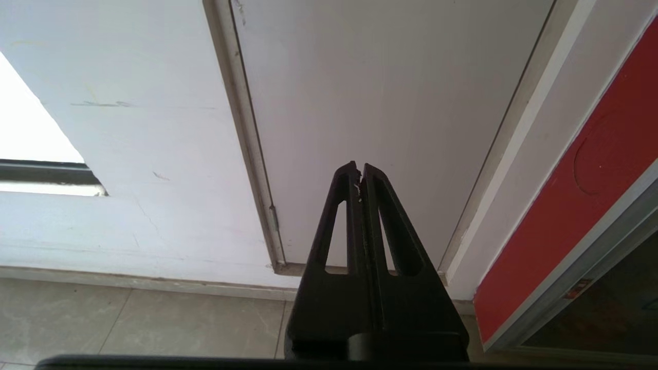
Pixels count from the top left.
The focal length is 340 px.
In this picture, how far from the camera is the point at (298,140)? 72.9 centimeters
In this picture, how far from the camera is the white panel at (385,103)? 64.1 centimeters
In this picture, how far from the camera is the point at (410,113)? 65.3 centimeters
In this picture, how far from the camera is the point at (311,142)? 72.7 centimeters
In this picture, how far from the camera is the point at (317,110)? 66.6 centimeters
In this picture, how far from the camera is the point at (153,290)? 125.1 centimeters
